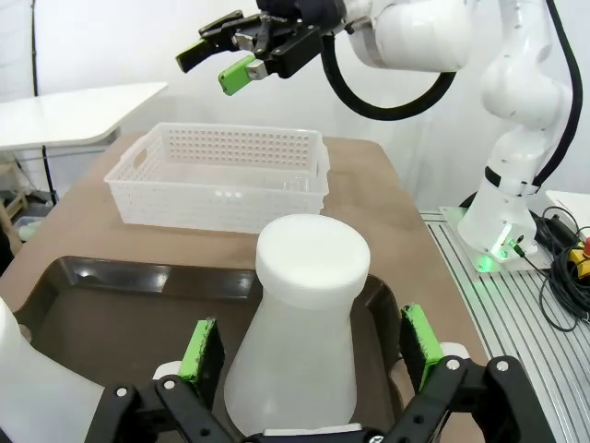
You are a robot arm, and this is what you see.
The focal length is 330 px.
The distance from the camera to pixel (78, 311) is 0.297 m.
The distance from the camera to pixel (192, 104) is 1.319 m.
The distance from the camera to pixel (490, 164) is 0.597 m.
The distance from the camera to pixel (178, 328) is 0.301 m.
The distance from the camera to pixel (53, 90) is 1.265 m.
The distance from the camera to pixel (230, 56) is 1.193 m.
